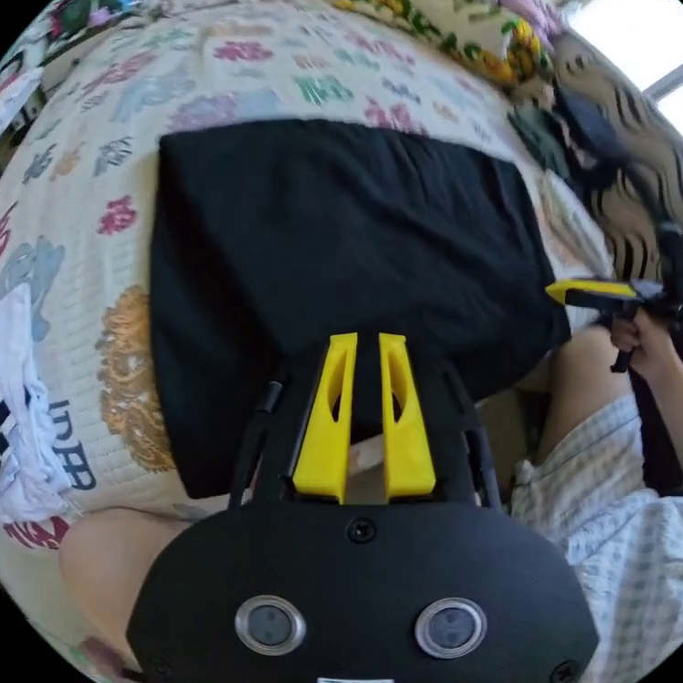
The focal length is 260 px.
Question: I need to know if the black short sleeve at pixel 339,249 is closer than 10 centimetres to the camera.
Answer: no

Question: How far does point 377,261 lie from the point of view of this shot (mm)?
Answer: 256 millimetres

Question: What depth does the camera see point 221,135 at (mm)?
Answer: 224 millimetres

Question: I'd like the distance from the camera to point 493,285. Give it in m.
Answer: 0.299 metres

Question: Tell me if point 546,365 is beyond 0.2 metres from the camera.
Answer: yes

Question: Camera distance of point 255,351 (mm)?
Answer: 216 millimetres

